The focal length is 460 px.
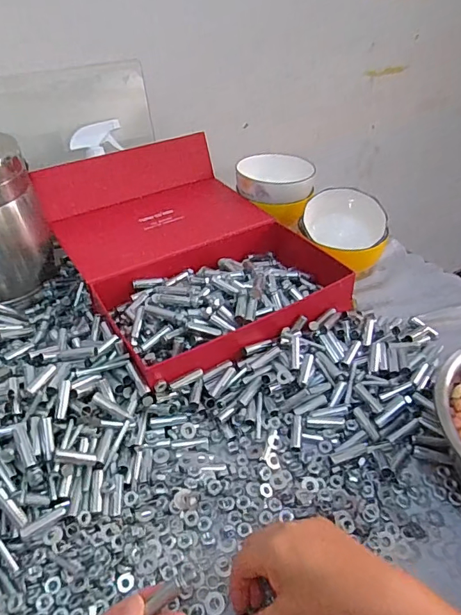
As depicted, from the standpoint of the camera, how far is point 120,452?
0.47m

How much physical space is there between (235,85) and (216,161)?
0.486 ft

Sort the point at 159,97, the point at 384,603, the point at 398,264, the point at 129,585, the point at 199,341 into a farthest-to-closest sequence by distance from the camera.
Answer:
the point at 159,97, the point at 398,264, the point at 199,341, the point at 129,585, the point at 384,603

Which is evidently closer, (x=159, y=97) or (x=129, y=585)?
(x=129, y=585)

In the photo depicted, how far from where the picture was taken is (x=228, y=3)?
0.84 meters

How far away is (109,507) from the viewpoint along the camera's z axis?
1.399ft

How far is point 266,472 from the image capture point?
45.8 centimetres

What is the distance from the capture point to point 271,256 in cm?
72.1

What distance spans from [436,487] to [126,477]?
301 millimetres

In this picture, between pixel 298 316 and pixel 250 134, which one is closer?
pixel 298 316

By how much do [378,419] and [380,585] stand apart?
20.7 cm

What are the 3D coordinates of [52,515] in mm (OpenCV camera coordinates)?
(-158, 185, 414)

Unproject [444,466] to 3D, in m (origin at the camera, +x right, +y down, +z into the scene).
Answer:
(0.213, 0.158, 0.462)

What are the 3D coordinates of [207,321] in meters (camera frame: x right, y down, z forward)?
(-0.026, 0.016, 0.526)

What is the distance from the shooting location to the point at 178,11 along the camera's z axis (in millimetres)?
804

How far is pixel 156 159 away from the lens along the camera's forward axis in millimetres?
793

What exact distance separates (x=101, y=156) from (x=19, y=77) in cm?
16.4

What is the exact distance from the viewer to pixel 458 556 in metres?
0.40

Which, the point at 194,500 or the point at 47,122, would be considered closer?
the point at 194,500

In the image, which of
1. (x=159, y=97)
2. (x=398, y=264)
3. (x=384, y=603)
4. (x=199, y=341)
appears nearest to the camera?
(x=384, y=603)

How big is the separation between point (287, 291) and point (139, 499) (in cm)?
30.6

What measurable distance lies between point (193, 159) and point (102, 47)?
8.74 inches

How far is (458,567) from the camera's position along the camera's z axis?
39.5cm
